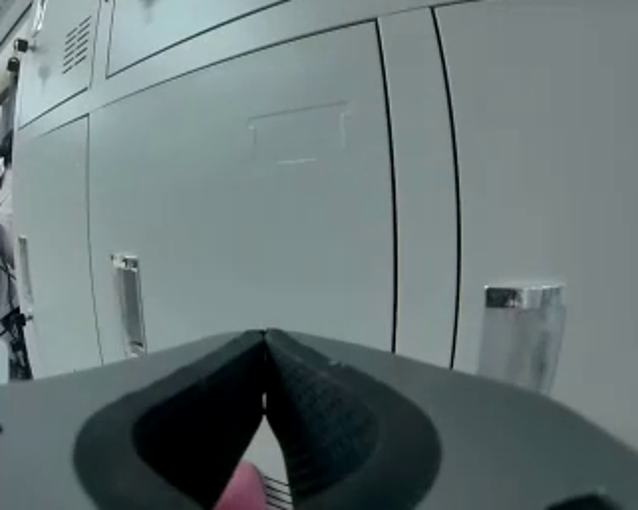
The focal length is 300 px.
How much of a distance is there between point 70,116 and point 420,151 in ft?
1.17

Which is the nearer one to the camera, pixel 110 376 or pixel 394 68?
pixel 110 376

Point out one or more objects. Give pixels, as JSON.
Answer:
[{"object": "cloth", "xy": [239, 497]}]

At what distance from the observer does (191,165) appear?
19.1 cm

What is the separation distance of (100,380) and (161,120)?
200mm

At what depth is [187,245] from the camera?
8.06 inches

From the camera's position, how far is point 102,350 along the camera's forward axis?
10.84 inches

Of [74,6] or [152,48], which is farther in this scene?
[74,6]

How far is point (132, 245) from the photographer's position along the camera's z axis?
22.8cm

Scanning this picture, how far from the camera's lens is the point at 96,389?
2.40 inches

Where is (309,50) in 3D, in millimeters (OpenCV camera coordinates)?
(-2, -118, 149)

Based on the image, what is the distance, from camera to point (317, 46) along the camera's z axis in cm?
14.7

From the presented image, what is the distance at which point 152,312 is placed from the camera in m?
0.23

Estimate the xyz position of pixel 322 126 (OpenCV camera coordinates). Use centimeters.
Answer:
(0.4, -7.1, 15.7)

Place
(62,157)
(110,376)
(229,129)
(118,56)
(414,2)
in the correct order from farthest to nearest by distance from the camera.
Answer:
(62,157)
(118,56)
(229,129)
(414,2)
(110,376)

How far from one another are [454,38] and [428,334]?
152 mm

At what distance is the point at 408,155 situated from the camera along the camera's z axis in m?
0.15

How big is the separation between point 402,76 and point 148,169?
197mm
